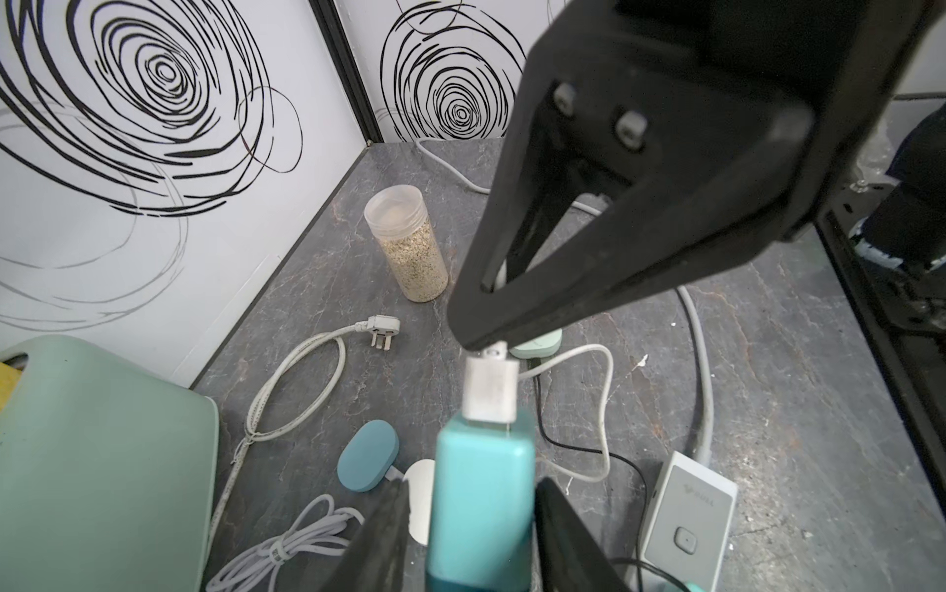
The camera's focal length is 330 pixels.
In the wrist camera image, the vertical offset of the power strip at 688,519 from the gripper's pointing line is 14.3 cm down.
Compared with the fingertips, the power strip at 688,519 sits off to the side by 15.0 cm to the right.
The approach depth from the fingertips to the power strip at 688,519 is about 7.7 cm.
